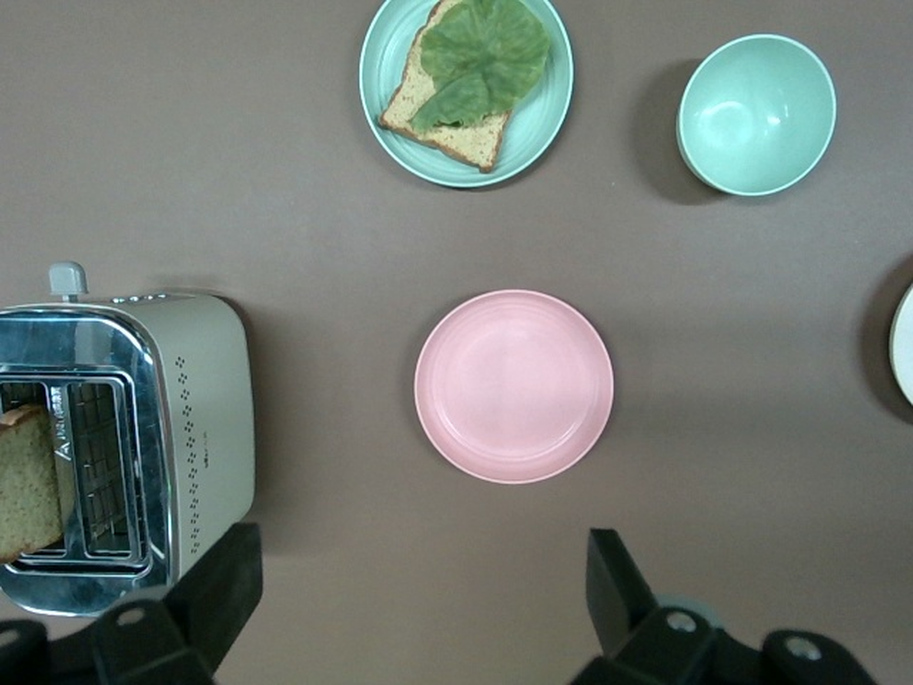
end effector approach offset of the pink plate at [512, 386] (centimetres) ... 41.0
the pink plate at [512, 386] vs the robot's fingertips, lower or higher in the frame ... higher
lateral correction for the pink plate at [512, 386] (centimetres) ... 6.3 to the right
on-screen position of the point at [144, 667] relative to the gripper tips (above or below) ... below
